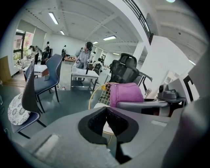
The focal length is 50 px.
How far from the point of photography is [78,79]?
1.40 metres

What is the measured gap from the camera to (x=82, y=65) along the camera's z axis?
50.76 inches

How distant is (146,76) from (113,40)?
3503 mm

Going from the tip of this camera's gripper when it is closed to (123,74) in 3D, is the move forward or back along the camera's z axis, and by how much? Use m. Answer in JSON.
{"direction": "forward", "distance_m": 0.641}

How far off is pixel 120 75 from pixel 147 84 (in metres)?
1.05

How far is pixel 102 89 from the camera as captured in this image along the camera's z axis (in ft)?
5.78

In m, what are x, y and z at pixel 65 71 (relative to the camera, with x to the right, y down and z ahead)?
(-2.275, -0.693, 2.325)

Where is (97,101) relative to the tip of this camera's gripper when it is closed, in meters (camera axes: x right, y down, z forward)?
(-0.194, 0.387, 1.006)

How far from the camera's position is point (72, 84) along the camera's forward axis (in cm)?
113.4

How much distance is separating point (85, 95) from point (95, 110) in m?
1.18

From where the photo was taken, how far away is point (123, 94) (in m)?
0.12

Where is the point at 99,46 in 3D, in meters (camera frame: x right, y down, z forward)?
(-0.543, -3.754, 4.407)

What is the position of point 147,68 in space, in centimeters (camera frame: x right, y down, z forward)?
(214.6, -74.7, 198.9)

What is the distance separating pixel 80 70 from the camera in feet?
3.89

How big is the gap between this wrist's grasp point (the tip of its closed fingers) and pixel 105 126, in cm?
40.8

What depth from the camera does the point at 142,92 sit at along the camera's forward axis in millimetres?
1272

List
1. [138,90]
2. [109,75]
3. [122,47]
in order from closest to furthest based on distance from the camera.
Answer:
[138,90]
[109,75]
[122,47]

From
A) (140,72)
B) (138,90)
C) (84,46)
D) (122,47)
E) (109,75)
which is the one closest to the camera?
(138,90)

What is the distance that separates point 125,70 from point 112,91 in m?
0.66

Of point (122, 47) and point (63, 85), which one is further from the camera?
point (122, 47)

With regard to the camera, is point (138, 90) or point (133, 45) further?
point (133, 45)

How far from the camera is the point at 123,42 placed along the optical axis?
268.7 cm

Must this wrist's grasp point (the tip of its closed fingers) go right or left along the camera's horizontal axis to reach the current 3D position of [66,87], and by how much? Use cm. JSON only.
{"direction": "left", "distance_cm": 135.7}

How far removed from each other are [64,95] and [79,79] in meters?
0.66

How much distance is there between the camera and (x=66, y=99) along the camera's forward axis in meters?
0.83

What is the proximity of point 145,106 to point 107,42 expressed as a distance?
4.88 metres
